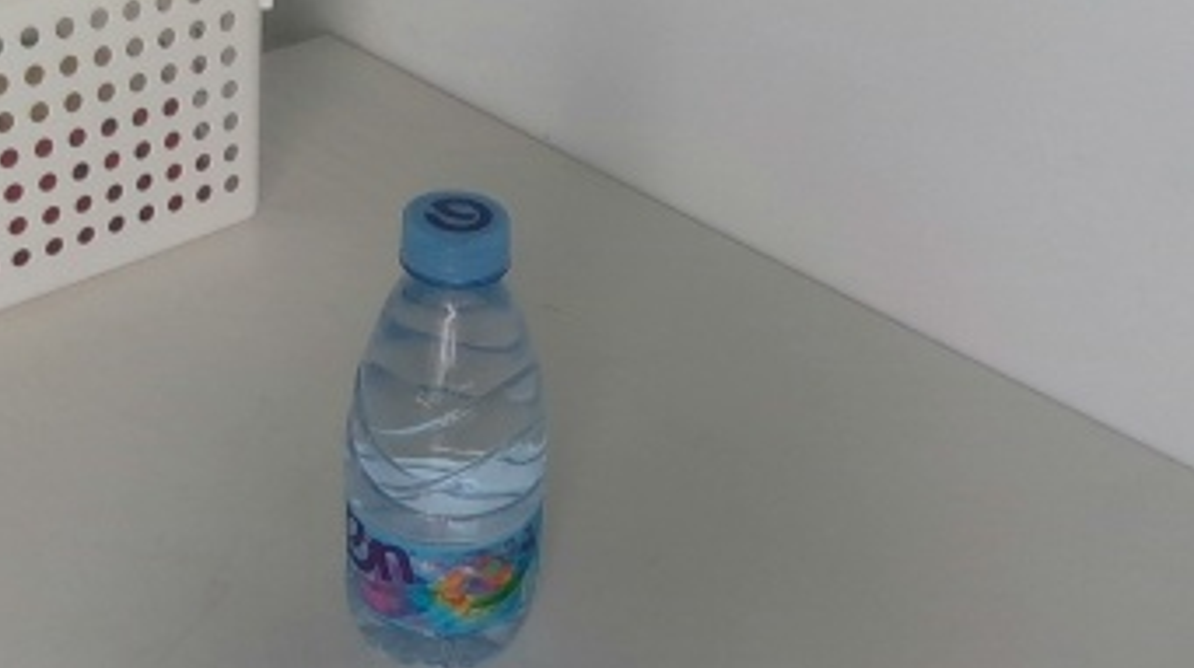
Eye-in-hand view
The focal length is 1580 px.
1. From this photo, how wide is the bottle? I need it in inches.
2.3 inches
2. Along the viewing direction, how far away is the bottle? I need it in inches.
18.0 inches
3. Measure the width of the cap from the image. I need it in inches.
1.1 inches
